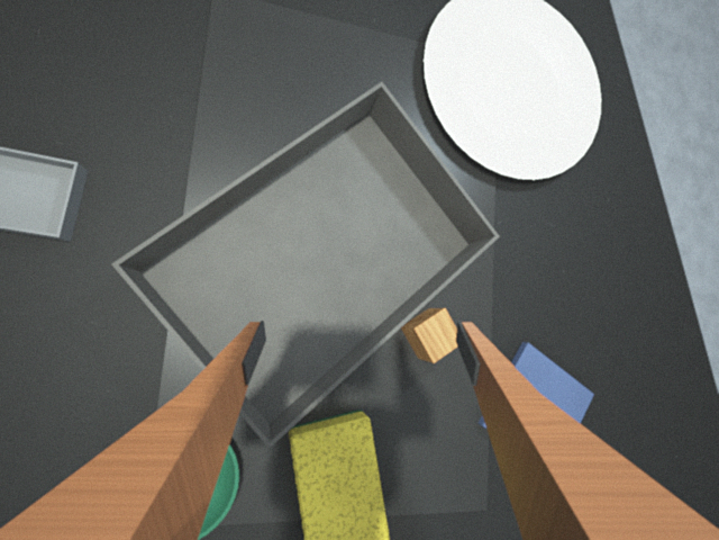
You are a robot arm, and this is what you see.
Q1. Are my fingertips within 28 centimetres of the bin at pixel [314, 255]?
A1. yep

Q2. How does the arm need to move the fingertips, in the gripper frame, to reach the cube at pixel [431, 334]? Answer in a sentence.
A2. The move is 6.9 centimetres to the right, 11.3 centimetres down and 16.6 centimetres forward.

Q3. the depth at the tray at pixel [39, 194]? Tell me briefly.
A3. Looks like 33.0 centimetres.

Q4. The plate at pixel [512, 86] sits on which side of the fingers, left or right? Tell me briefly.
A4. Going by the photo, right.

Q5. How much more must the gripper move forward for its fingers to be level with the plate at pixel [512, 86]? Tell me briefly.
A5. Approximately 37.2 centimetres.

Q6. Range to the sponge at pixel [338, 478]? Answer in a sentence.
A6. I'd estimate 33.8 centimetres.

Q7. Tell me the horizontal and vertical moves to align the end effector with the sponge at pixel [338, 478]. Answer in a sentence.
A7. Move the gripper 2.0 centimetres to the left and 21.5 centimetres down.

